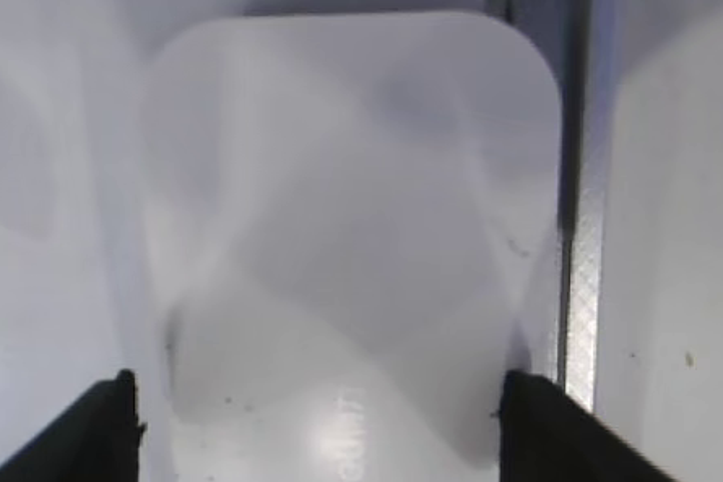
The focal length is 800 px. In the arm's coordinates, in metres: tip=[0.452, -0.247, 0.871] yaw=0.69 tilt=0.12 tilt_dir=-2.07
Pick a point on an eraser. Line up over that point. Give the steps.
Eraser: at (353, 310)
Going straight down, the gripper lands at: (321, 394)
Error right in the image ≈ 0.005 m
Error up in the image ≈ 0.014 m
Image right, in the arm's axes = (cos(yaw), sin(yaw)) = (cos(0.69), sin(0.69)) = (0.771, 0.637)
Image up, in the arm's axes = (-sin(yaw), cos(yaw)) = (-0.637, 0.771)
Move = error right · image right + error up · image up = 0.005 · (0.771, 0.637) + 0.014 · (-0.637, 0.771) = (-0.005, 0.014) m
Goal = tip + move = (0.452, -0.247) + (-0.005, 0.014) = (0.447, -0.233) m
Distance to move = √((-0.005)² + 0.014²) = 0.015 m
Lined up to begin with (within 0.02 m)? 0.015 < 0.02, so yes
